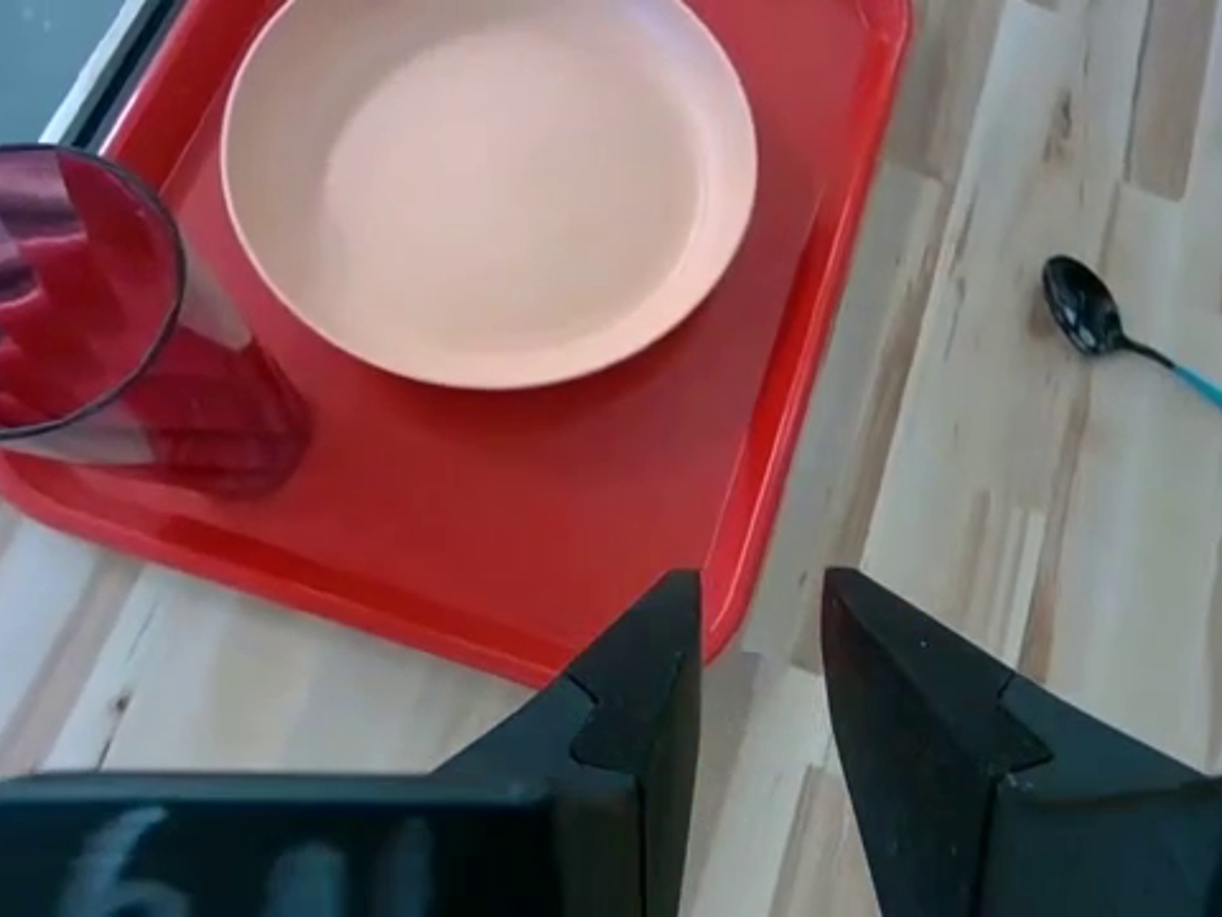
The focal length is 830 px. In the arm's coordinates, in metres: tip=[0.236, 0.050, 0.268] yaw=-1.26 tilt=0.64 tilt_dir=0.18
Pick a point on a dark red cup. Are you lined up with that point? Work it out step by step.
Dark red cup: at (70, 352)
Spot straight below the gripper: (661, 682)
Gap right in the picture ≈ -0.216 m
Gap up in the picture ≈ 0.107 m
Picture right, in the arm's axes = (cos(yaw), sin(yaw)) = (cos(-1.26), sin(-1.26)) = (0.306, -0.952)
Picture up, in the arm's axes = (-sin(yaw), cos(yaw)) = (0.952, 0.306)
Move = gap right × picture right + gap up × picture up = -0.216 × (0.306, -0.952) + 0.107 × (0.952, 0.306) = (0.036, 0.238) m
Target = tip + move = (0.236, 0.050) + (0.036, 0.238) = (0.272, 0.288) m
Distance to move = √(0.036² + 0.238²) = 0.241 m
Lined up (within 0.02 m)? 0.241 ≥ 0.02, so no
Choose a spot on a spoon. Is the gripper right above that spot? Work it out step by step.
Spoon: at (1083, 306)
Spot straight below the gripper: (661, 682)
Gap right in the picture ≈ 0.221 m
Gap up in the picture ≈ 0.194 m
Picture right, in the arm's axes = (cos(yaw), sin(yaw)) = (cos(-1.26), sin(-1.26)) = (0.306, -0.952)
Picture up, in the arm's axes = (-sin(yaw), cos(yaw)) = (0.952, 0.306)
Move = gap right × picture right + gap up × picture up = 0.221 × (0.306, -0.952) + 0.194 × (0.952, 0.306) = (0.252, -0.151) m
Target = tip + move = (0.236, 0.050) + (0.252, -0.151) = (0.488, -0.101) m
Distance to move = √(0.252² + (-0.151)²) = 0.294 m
Lined up (within 0.02 m)? 0.294 ≥ 0.02, so no
